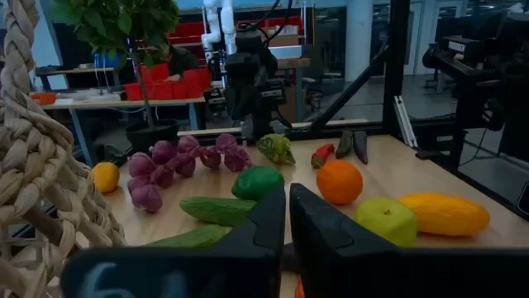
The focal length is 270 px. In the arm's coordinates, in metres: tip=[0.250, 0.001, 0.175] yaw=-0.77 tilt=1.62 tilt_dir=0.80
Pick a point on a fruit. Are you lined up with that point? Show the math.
Fruit: at (383, 214)
Where the gripper would land if it went straight down: below the picture
Offset right in the picture ~ 0.118 m
Offset up in the picture ~ 0.176 m
Picture right, in the arm's axes = (cos(yaw), sin(yaw)) = (cos(-0.77), sin(-0.77)) = (0.718, -0.696)
Picture up, in the arm's axes = (-sin(yaw), cos(yaw)) = (0.696, 0.718)
Move = offset right * picture right + offset up * picture up = 0.118 * (0.718, -0.696) + 0.176 * (0.696, 0.718) = (0.207, 0.044) m
New position = tip + move = (0.250, 0.001) + (0.207, 0.044) = (0.457, 0.045) m
Distance to move = sqrt(0.207**2 + 0.044**2) = 0.212 m
Lined up (within 0.02 m)? 0.212 >= 0.02, so no
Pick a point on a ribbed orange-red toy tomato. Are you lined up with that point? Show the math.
Ribbed orange-red toy tomato: at (339, 180)
Where the gripper would land if it went straight down: below the picture
Offset right in the picture ~ 0.096 m
Offset up in the picture ~ 0.288 m
Picture right, in the arm's axes = (cos(yaw), sin(yaw)) = (cos(-0.77), sin(-0.77)) = (0.718, -0.696)
Picture up, in the arm's axes = (-sin(yaw), cos(yaw)) = (0.696, 0.718)
Move = offset right * picture right + offset up * picture up = 0.096 * (0.718, -0.696) + 0.288 * (0.696, 0.718) = (0.269, 0.140) m
New position = tip + move = (0.250, 0.001) + (0.269, 0.140) = (0.519, 0.141) m
Distance to move = sqrt(0.269**2 + 0.140**2) = 0.303 m
Lined up (within 0.02 m)? 0.303 >= 0.02, so no
